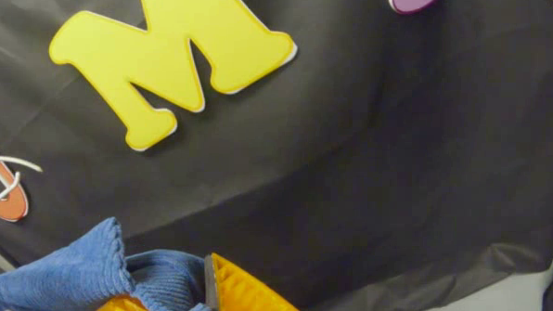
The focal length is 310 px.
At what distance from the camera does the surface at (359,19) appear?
0.392 meters.
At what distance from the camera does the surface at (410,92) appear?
0.461 meters.
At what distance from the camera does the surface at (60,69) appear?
0.404 meters.
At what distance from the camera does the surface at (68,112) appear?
0.443 meters.
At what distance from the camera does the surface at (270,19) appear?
0.389 meters.
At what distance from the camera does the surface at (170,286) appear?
0.105 meters.
